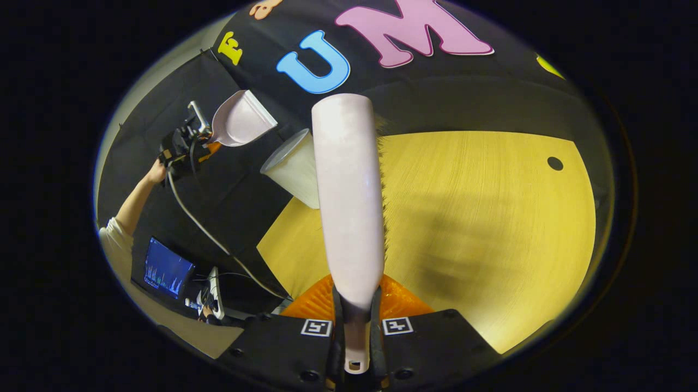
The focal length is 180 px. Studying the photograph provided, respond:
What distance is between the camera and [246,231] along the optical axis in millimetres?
1045

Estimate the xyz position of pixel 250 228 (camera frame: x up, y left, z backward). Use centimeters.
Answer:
(-22.1, 69.0, -105.8)

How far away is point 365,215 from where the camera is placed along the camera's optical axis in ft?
0.303

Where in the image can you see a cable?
[204, 231]

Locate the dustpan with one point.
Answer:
(239,120)

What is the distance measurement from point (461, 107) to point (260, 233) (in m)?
1.353

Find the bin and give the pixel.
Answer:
(294, 169)

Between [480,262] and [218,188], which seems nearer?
[480,262]

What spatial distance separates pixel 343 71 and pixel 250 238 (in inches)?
49.24

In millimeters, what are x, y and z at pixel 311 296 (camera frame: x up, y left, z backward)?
(-70, 25, -94)

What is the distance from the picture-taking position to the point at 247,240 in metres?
1.059

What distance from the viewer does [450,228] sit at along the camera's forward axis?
0.330 metres

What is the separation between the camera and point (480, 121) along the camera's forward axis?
378 mm

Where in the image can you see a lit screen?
[167, 269]

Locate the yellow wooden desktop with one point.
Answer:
(480, 218)

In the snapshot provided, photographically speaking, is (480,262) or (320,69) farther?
(320,69)

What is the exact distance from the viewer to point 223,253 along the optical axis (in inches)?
38.18

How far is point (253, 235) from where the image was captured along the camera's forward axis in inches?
42.50

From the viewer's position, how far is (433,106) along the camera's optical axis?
0.450 meters

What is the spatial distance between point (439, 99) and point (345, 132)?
1.758ft

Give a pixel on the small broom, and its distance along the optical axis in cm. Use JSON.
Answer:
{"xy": [349, 196], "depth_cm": 9.1}

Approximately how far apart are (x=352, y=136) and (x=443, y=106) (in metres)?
0.545

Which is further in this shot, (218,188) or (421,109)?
(218,188)
